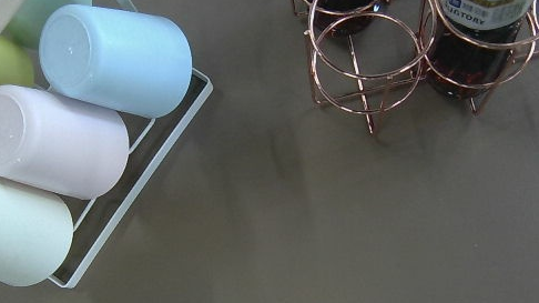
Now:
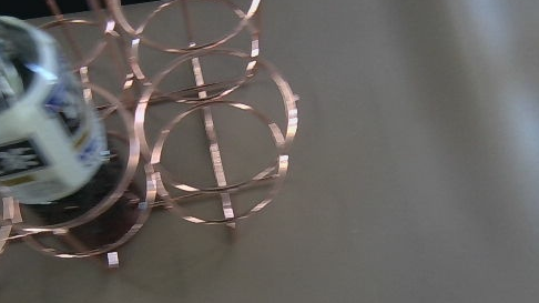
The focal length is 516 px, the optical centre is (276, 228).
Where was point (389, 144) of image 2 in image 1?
out of view
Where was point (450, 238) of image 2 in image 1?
out of view
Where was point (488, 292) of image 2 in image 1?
out of view
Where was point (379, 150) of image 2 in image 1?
out of view
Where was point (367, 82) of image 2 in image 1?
out of view
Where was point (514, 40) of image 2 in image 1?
out of view
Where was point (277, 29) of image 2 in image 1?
out of view
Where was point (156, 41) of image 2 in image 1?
out of view
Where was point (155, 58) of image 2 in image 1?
out of view
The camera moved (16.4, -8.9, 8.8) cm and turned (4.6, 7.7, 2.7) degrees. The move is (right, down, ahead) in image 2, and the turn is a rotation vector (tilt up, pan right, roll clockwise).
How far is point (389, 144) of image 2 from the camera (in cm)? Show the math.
Same point in image 1: out of view, so can't triangulate
Estimated depth: about 40.5 cm
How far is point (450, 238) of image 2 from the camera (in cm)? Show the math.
Same point in image 1: out of view, so can't triangulate
Estimated depth: about 38.7 cm
